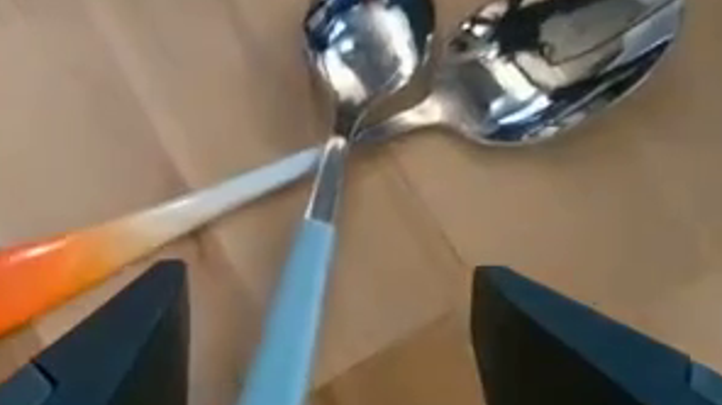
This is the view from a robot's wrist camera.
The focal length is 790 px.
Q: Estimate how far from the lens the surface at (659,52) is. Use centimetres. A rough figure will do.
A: approximately 17 cm
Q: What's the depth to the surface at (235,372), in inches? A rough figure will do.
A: approximately 7 in
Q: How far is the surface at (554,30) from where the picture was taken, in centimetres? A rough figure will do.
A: approximately 17 cm
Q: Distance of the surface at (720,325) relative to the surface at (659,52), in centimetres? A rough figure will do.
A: approximately 6 cm
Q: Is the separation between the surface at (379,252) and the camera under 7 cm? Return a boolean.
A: false
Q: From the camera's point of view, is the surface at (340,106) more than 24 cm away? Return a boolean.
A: false
